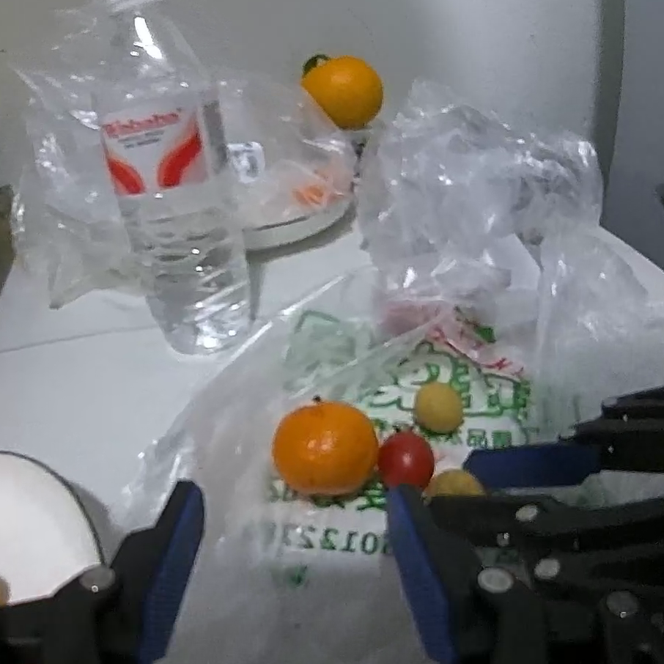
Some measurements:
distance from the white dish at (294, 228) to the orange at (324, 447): 0.22 m.
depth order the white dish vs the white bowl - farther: The white dish.
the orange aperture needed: 0.04 m.
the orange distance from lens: 0.17 m.
